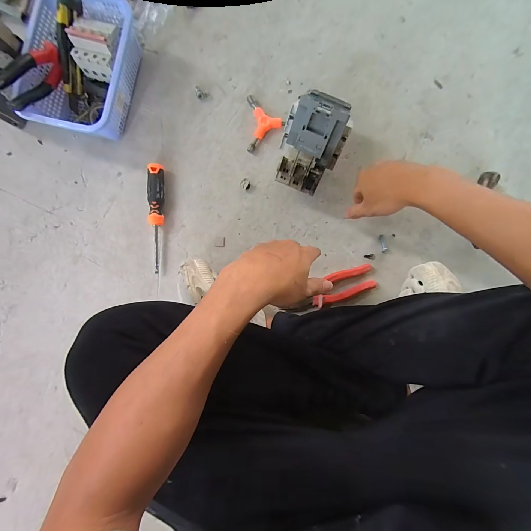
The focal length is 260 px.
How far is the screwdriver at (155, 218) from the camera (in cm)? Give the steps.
Edges: (155, 163), (155, 274)
Actual span across the line of sight ≈ 20.5 cm
Apparent span = 274 − 163 = 111 px
Distance = focal length × actual span / apparent span = 260 × 20.5 / 111 = 48.0 cm
